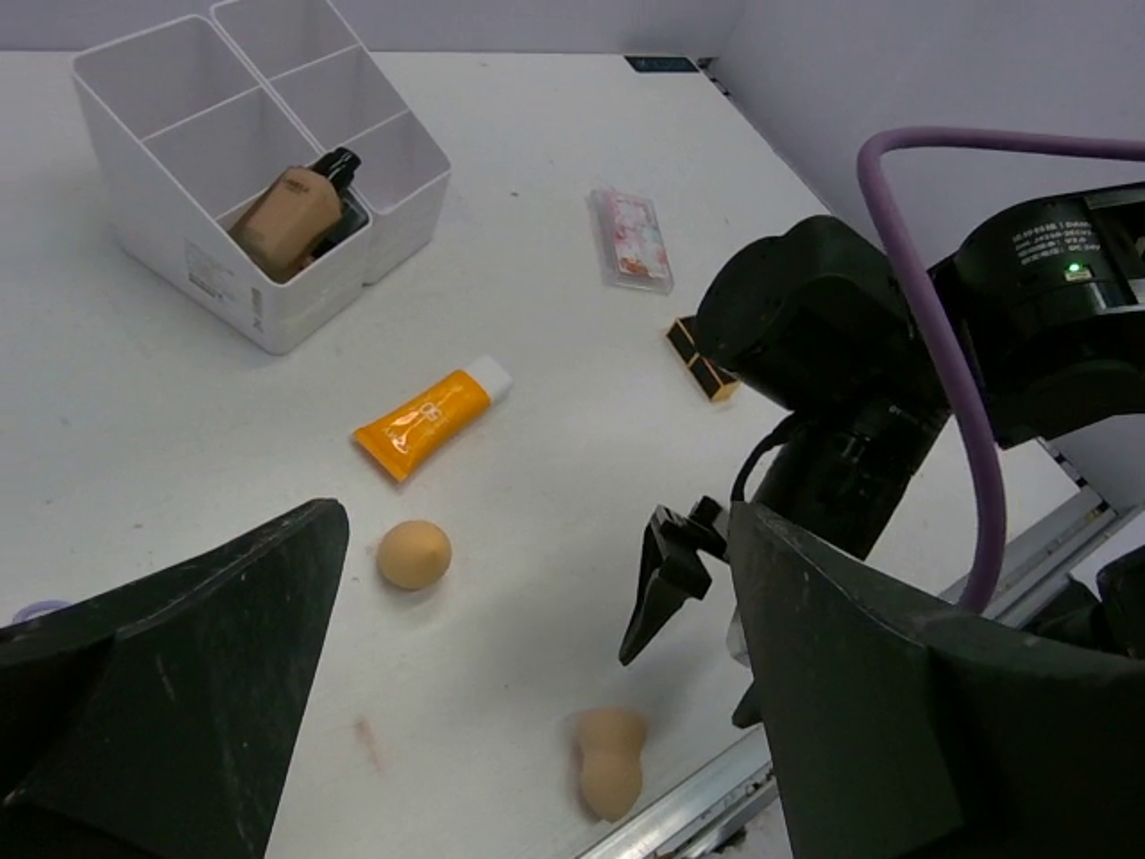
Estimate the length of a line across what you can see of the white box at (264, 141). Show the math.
Real span ≈ 22.2 cm
Endpoints: (122, 248), (375, 60)
Span in pixels = √((375 − 122)² + (248 − 60)²) = 315 px
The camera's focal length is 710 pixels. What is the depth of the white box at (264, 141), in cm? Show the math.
Depth = focal length × real span ÷ span in pixels = 710 × 22.2 ÷ 315 = 50.0 cm
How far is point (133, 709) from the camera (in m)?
0.08
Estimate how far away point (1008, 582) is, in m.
0.58
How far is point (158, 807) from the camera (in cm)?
8.4
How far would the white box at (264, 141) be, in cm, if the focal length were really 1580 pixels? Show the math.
Depth = focal length × real span ÷ span in pixels = 1580 × 22.2 ÷ 315 = 111.4 cm
